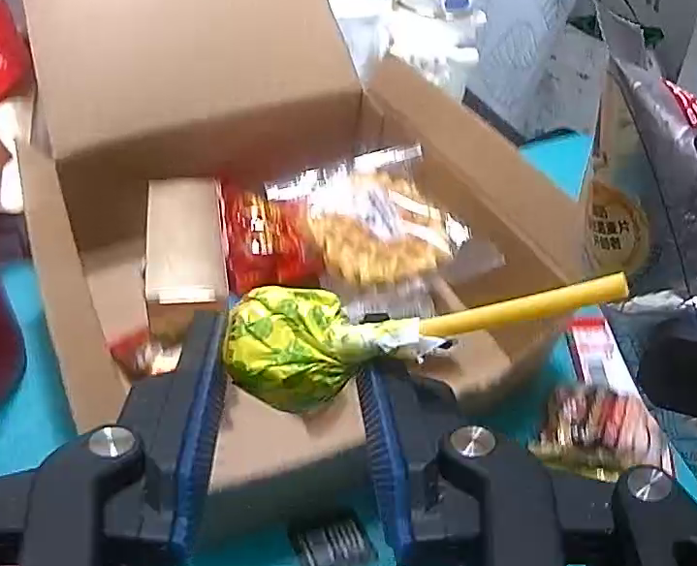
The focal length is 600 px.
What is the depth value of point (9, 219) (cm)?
Depth: 36.6cm.

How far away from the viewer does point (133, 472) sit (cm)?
Around 7.8cm.

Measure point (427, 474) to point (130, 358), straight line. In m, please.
approx 0.276m

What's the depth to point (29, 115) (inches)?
Looks like 15.1in.

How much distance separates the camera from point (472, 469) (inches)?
3.1in from the camera.

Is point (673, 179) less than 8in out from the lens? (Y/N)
Y

